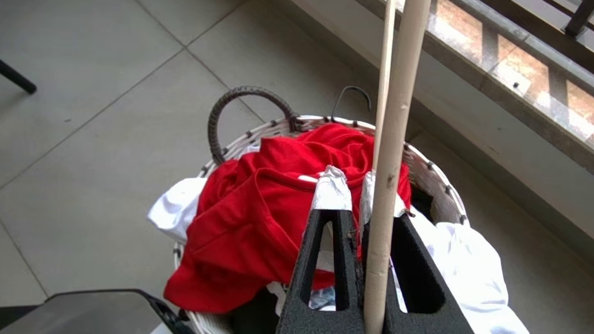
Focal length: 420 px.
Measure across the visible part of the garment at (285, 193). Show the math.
Physical size ~ 30.5 cm
Edges: (173, 302), (351, 129)
Size in pixels = sqrt((351 - 173)**2 + (302 - 129)**2) = 248 px
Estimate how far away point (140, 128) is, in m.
1.000
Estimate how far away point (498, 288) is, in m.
0.432
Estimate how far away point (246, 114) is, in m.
0.982
